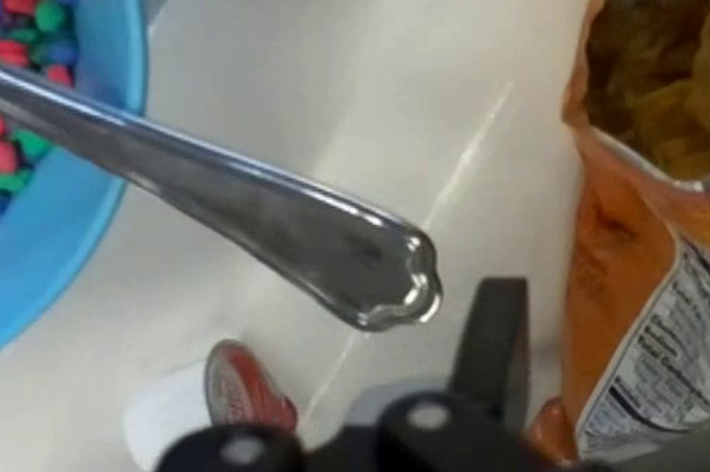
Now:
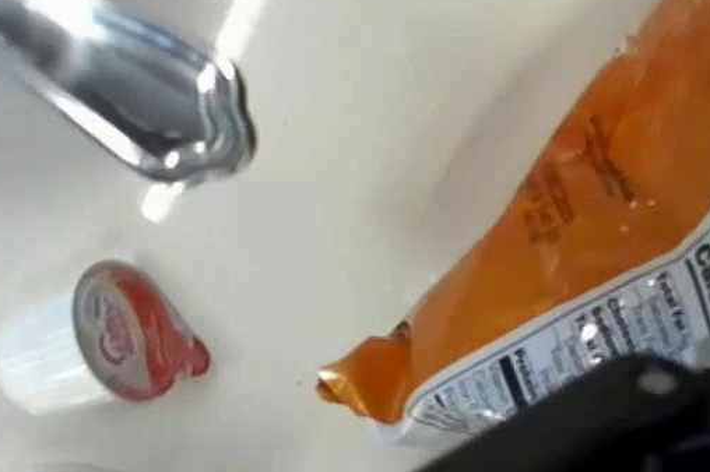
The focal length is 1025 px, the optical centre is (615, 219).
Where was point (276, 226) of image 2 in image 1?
hidden
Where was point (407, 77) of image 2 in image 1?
[485, 175]
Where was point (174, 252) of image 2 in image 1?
[272, 326]
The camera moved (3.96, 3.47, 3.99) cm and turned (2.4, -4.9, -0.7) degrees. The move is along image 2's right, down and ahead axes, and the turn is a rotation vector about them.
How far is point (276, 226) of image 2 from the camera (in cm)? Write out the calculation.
Same point in image 1: hidden, so can't triangulate
Estimated depth ≈ 26.6 cm
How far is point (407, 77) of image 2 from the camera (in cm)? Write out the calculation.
Same point in image 1: (485, 175)
Lens distortion: small
Without the rotation = (485, 175) rotated by (-2.4, 4.9, 0.7) degrees = (574, 217)
Shift in x = 574 - 407 = 167 px
Pixels from centre = 574 - 615 = -41 px
Depth = (focal length · move right - pixels from centre · move ahead) / shift = (1025 · 3.96 - (-41) · 3.99) / 167 = (4059 - (-163.59)) / 167 = 4222.59 / 167 = 25.3 cm
